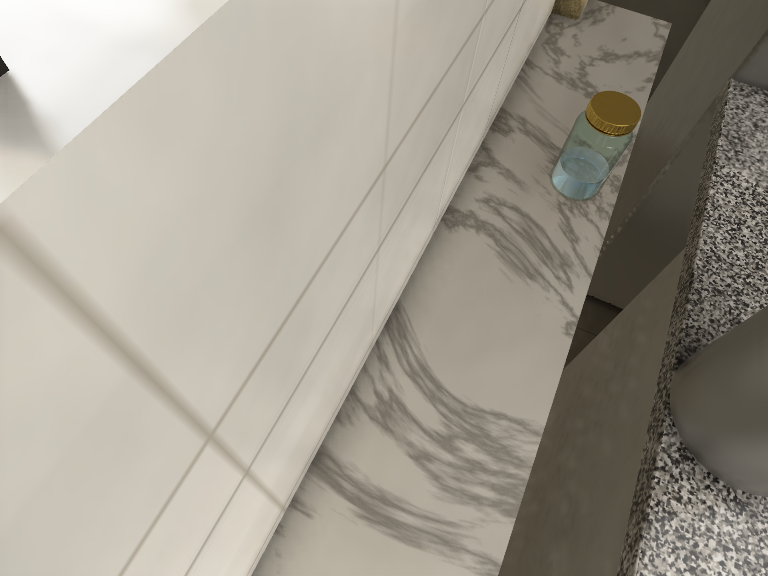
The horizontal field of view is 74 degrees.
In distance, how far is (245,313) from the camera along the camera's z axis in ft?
0.683

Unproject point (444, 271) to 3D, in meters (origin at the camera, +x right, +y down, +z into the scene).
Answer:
(0.074, -0.020, 0.620)

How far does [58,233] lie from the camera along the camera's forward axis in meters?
0.105

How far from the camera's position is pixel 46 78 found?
0.350 feet

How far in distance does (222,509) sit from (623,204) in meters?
1.606

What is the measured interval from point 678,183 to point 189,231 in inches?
57.13

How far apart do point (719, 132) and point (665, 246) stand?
1.862ft

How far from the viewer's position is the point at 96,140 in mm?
104

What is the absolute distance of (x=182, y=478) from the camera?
0.218 meters

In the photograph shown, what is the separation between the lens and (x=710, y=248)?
2.778 feet

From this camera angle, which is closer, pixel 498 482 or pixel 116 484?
pixel 116 484

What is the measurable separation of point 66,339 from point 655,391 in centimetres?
81.9

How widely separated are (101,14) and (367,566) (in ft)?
1.535

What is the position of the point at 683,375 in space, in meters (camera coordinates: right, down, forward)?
(0.408, 0.119, 0.694)

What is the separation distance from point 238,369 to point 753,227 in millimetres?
963

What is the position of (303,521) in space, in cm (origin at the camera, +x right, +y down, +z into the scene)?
(-7.5, 21.8, 47.6)

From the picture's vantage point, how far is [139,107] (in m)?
0.111

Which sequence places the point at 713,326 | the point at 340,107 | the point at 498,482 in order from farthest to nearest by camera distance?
the point at 713,326
the point at 498,482
the point at 340,107

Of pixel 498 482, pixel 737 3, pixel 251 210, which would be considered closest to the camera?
pixel 251 210

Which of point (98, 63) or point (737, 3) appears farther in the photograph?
point (737, 3)

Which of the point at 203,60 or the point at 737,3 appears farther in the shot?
the point at 737,3

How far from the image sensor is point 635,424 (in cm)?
83.7

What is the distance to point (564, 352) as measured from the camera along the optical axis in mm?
575
